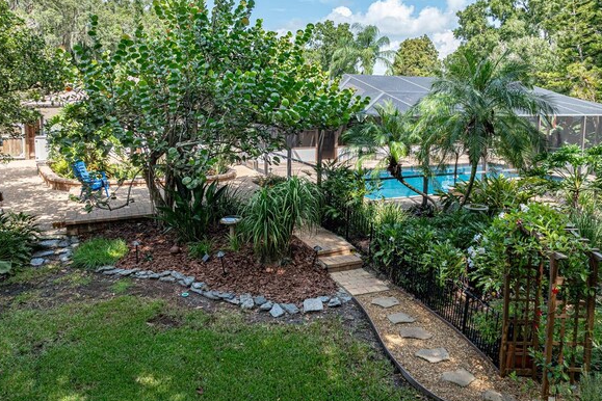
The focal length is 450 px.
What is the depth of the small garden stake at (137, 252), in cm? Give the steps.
Opposite edges: (136, 240), (138, 263)
Physical size ≈ 37.3 cm
Size in pixels = sqrt((138 - 136)^2 + (263 - 240)^2) = 23 px
Depth = focal length * physical size / size in pixels = 450 * 37.3 / 23 = 729.8 cm
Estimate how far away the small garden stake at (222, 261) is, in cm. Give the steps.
Opposite edges: (221, 250), (223, 274)
Physical size ≈ 35.4 cm
Size in pixels = sqrt((223 - 221)^2 + (274 - 250)^2) = 24 px
Depth = focal length * physical size / size in pixels = 450 * 35.4 / 24 = 663.8 cm
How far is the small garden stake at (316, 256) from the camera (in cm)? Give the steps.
Opposite edges: (317, 245), (315, 264)
Physical size ≈ 31.6 cm
Size in pixels = sqrt((317 - 315)^2 + (264 - 245)^2) = 19 px
Depth = focal length * physical size / size in pixels = 450 * 31.6 / 19 = 748.4 cm
